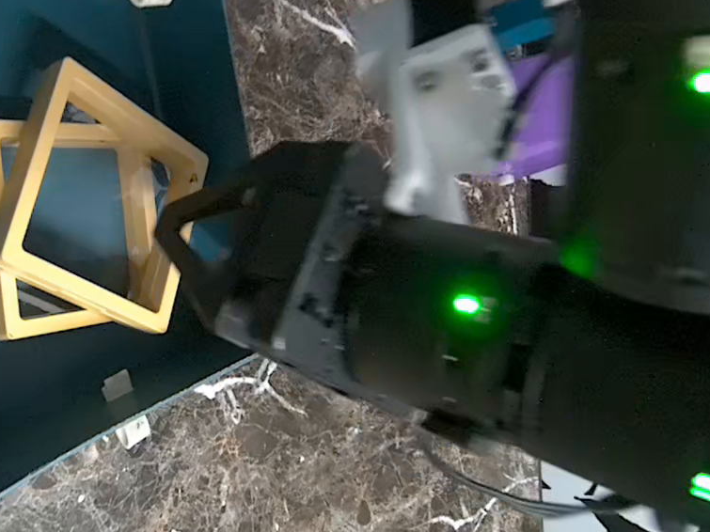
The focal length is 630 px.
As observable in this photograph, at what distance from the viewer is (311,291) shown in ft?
0.614

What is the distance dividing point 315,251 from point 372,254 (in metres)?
0.017

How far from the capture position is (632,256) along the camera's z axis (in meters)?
0.143

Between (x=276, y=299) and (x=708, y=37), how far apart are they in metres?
0.106

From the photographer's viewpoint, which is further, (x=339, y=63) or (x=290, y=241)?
(x=339, y=63)

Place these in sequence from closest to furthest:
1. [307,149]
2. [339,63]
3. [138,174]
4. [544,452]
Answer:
[544,452]
[307,149]
[138,174]
[339,63]

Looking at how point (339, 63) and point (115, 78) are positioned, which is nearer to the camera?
point (115, 78)

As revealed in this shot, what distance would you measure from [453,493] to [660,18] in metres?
0.494

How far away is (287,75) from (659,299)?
1.113 ft

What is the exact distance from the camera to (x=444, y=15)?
23.2 cm

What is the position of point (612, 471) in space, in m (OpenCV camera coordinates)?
(0.054, 0.044, 0.163)

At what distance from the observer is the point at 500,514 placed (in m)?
0.631

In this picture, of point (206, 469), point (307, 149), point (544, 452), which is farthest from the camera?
point (206, 469)

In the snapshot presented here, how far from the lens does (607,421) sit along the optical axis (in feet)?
0.525

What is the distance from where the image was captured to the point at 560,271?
17.1cm

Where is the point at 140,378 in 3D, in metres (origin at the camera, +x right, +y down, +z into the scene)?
(-0.103, 0.051, 0.290)

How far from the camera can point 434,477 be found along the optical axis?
1.791 feet

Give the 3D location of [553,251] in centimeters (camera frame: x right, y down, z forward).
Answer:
(4.4, -0.3, 17.4)

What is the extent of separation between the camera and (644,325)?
0.159 meters

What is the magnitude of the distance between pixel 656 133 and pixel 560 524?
2.378 ft

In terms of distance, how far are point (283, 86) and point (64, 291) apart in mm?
235

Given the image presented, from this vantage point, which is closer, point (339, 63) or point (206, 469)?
point (206, 469)

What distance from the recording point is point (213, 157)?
0.322 m
